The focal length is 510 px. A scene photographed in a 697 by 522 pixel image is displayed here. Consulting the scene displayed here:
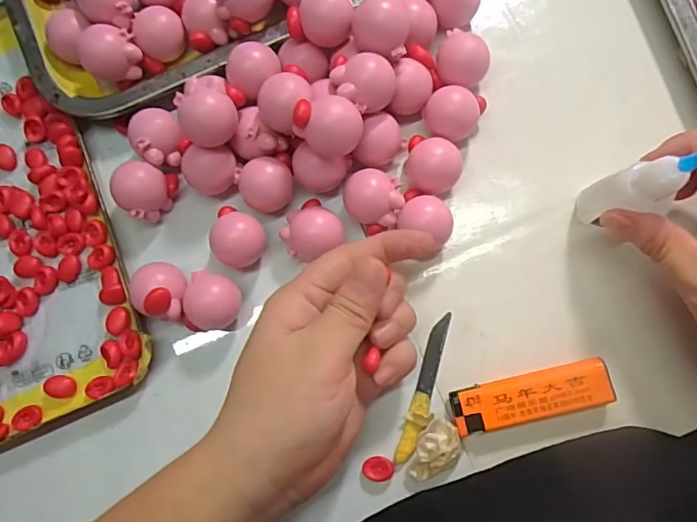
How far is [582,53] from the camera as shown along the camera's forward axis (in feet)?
0.989

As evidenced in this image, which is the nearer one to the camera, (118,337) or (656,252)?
(656,252)

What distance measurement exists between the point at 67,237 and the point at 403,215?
189 millimetres

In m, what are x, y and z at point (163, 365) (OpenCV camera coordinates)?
(-0.102, 0.058, 0.282)

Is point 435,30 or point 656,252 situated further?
point 435,30

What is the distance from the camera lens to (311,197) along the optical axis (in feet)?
0.935

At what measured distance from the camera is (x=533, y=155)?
0.954 feet

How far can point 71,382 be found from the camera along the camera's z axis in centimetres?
27.6

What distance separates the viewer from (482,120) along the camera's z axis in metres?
0.295

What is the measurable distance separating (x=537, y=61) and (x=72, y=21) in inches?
10.51

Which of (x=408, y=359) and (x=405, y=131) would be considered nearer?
(x=408, y=359)

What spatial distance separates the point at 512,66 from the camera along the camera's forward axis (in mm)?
302

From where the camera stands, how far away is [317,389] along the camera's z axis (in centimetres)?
20.5

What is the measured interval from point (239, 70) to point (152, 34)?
63 mm

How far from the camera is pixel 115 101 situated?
28.7 cm

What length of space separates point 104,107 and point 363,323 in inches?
7.61

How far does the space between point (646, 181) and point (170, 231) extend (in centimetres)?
24.5

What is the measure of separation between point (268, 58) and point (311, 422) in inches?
7.39

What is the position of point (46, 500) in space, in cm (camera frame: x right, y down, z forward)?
(-16.4, 13.0, 27.6)

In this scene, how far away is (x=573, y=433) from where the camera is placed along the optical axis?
0.877 feet

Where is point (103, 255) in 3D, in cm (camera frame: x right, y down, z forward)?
(-13.5, -0.3, 28.1)
